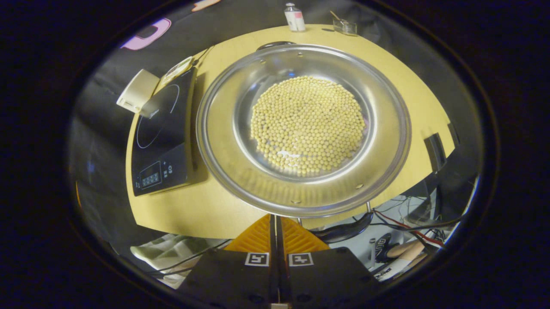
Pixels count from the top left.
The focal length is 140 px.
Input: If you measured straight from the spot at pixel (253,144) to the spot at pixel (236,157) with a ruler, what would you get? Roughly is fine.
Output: roughly 4 cm
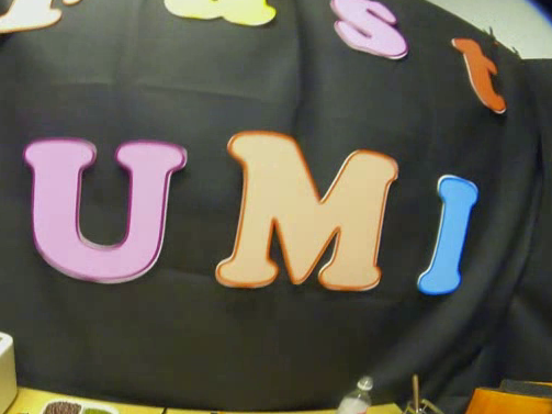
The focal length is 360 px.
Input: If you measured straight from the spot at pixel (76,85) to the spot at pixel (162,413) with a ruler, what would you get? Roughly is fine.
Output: roughly 78 cm
